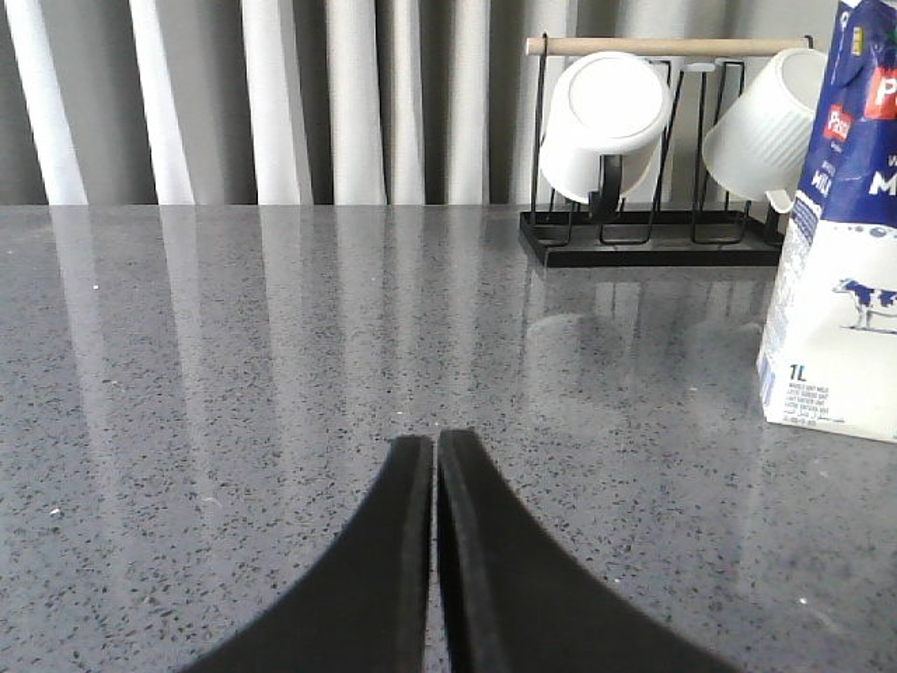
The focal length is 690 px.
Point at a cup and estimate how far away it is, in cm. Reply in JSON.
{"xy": [754, 147], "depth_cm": 54.4}
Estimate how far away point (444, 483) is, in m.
0.10
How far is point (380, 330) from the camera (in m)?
0.46
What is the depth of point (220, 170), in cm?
76.7
